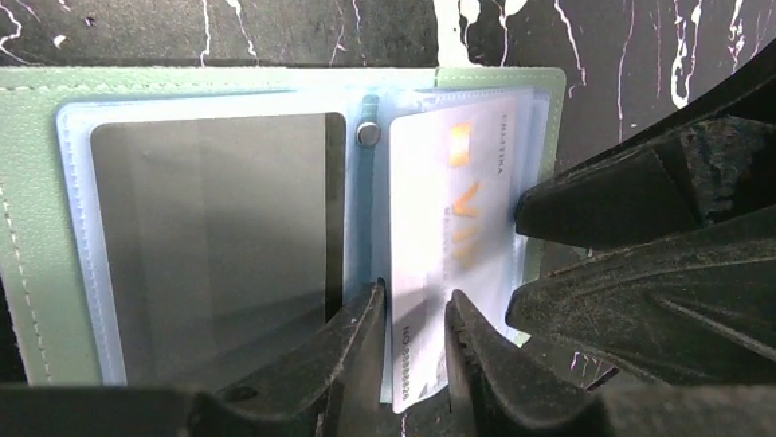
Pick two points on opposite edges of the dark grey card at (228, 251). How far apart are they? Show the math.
Actual size: about 5.5 cm
Opposite edges: (109, 258), (343, 246)
Size in the image = sqrt((343 - 109)^2 + (258 - 246)^2) = 234 px
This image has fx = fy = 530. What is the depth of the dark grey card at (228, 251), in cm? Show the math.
Depth = focal length * actual size / size in the image = 530 * 5.5 / 234 = 12.5 cm
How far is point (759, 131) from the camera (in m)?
0.15
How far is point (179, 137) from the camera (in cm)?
10.7
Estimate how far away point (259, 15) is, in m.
0.11
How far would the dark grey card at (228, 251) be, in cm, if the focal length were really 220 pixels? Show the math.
Depth = focal length * actual size / size in the image = 220 * 5.5 / 234 = 5.2 cm
